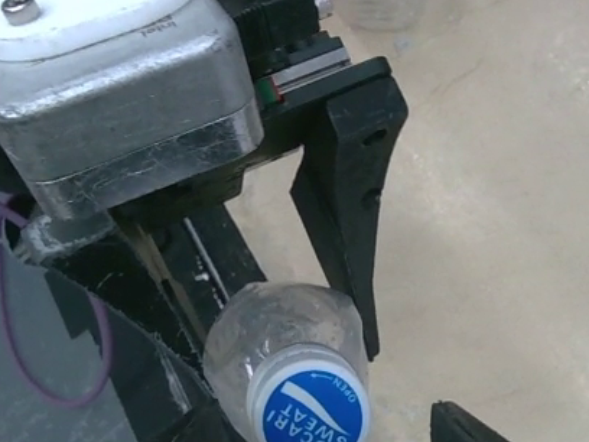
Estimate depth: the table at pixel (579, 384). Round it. about 37 centimetres
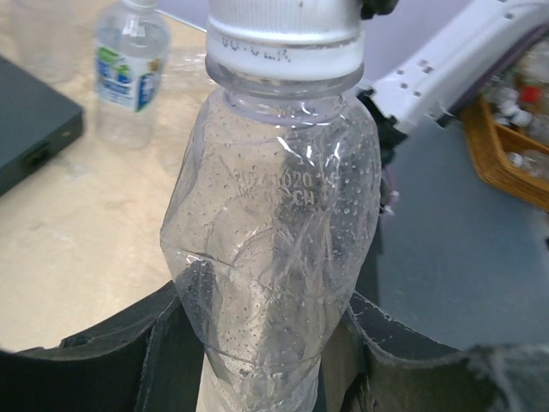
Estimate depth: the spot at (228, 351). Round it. about 9 centimetres
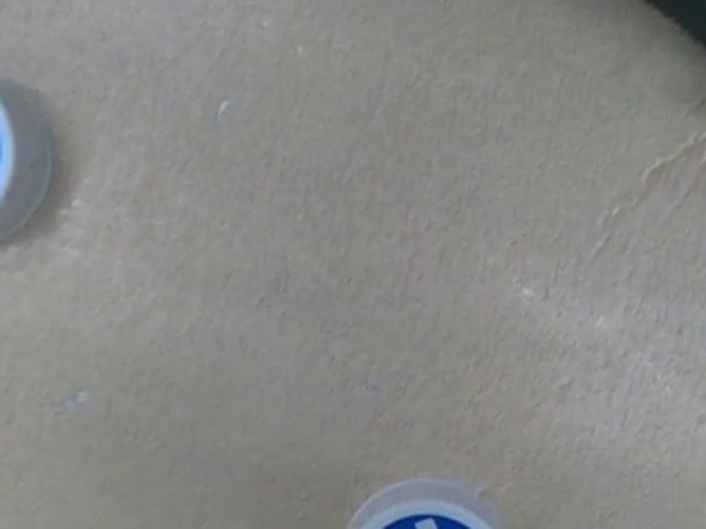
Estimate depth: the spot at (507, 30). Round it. about 17 centimetres
